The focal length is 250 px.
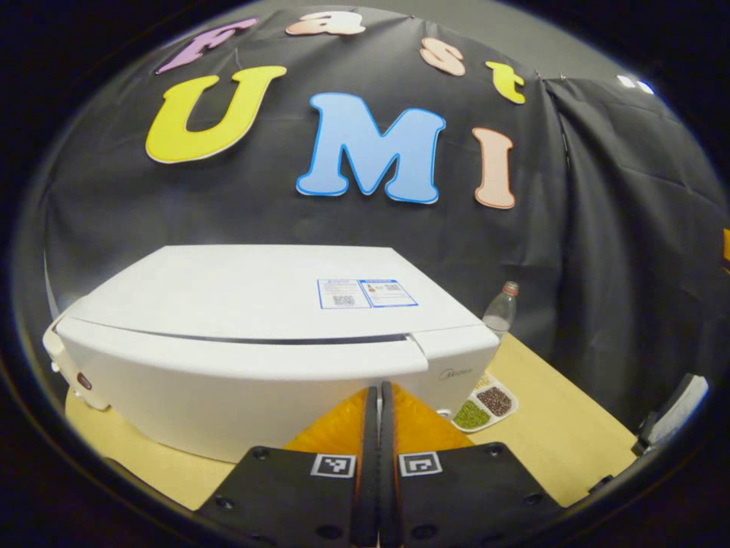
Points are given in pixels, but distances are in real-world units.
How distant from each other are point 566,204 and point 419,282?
0.852 metres

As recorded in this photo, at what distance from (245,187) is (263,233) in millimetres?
123

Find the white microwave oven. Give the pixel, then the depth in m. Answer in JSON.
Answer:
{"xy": [252, 335], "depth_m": 0.151}

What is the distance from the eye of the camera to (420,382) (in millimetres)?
157

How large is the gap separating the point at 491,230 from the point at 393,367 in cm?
64.8

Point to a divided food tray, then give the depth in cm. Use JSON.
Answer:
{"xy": [484, 405], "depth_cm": 35.7}

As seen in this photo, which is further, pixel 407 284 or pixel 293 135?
pixel 293 135

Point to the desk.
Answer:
(557, 426)

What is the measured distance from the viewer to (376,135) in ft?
1.606

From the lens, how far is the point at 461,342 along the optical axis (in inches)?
6.48

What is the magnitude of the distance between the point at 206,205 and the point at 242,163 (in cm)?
12.8

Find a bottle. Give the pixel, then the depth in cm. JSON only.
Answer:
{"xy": [500, 310], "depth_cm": 41.9}

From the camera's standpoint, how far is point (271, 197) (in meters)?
0.474

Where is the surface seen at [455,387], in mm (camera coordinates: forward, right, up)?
(178, 77, -110)

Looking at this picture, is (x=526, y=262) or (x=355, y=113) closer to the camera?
(x=355, y=113)

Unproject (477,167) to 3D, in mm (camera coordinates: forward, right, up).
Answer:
(581, 316, 347)

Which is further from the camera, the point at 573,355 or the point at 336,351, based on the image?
the point at 573,355

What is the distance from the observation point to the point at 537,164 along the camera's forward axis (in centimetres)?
61.7

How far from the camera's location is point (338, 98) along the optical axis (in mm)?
429

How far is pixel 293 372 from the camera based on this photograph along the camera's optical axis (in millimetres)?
129

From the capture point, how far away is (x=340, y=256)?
1.078 ft
